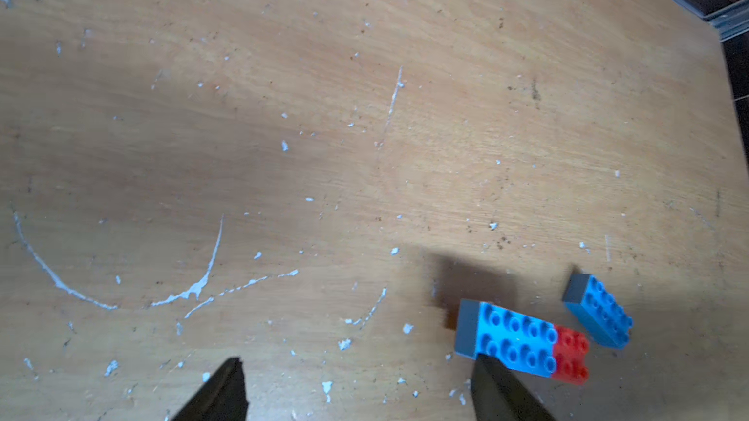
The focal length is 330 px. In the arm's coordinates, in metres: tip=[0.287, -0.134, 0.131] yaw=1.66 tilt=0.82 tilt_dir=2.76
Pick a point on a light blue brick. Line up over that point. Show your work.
Light blue brick: pixel (497, 332)
Where the gripper would land: (266, 318)
Offset right in the image ~ 0.130 m
Offset up in the image ~ -0.009 m
Image right, in the arm's axes = (cos(yaw), sin(yaw)) = (cos(1.66), sin(1.66)) = (-0.089, 0.996)
Image up, in the arm's axes = (-sin(yaw), cos(yaw)) = (-0.996, -0.089)
Move = offset right * image right + offset up * image up = 0.130 * (-0.089, 0.996) + (-0.009) * (-0.996, -0.089) = (-0.003, 0.130) m
Target = tip + move = (0.287, -0.134) + (-0.003, 0.130) = (0.284, -0.004) m
Length of the move = sqrt((-0.003)**2 + 0.130**2) = 0.130 m
Lined up before the move (within 0.02 m)? 0.130 >= 0.02, so no
